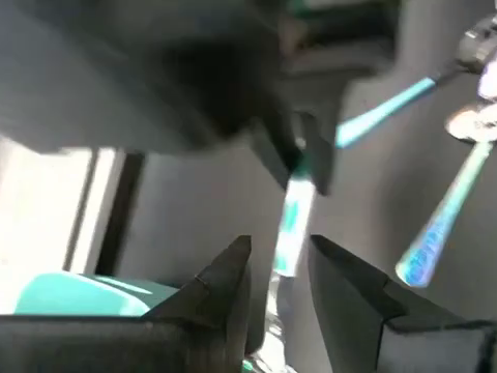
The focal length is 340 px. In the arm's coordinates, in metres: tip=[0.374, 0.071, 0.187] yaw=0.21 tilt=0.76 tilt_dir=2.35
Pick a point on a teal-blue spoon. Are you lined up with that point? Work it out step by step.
Teal-blue spoon: at (291, 211)
Going straight down, the gripper lands at: (298, 252)
Error right in the picture ≈ -0.003 m
Error up in the picture ≈ 0.017 m
Picture right, in the arm's axes = (cos(yaw), sin(yaw)) = (cos(0.21), sin(0.21)) = (0.978, 0.208)
Picture up, in the arm's axes = (-sin(yaw), cos(yaw)) = (-0.208, 0.978)
Move = error right × picture right + error up × picture up = -0.003 × (0.978, 0.208) + 0.017 × (-0.208, 0.978) = (-0.006, 0.016) m
New position = tip + move = (0.374, 0.071) + (-0.006, 0.016) = (0.368, 0.087) m
Distance to move = √((-0.006)² + 0.016²) = 0.017 m
Lined up (within 0.02 m)? 0.017 < 0.02, so yes
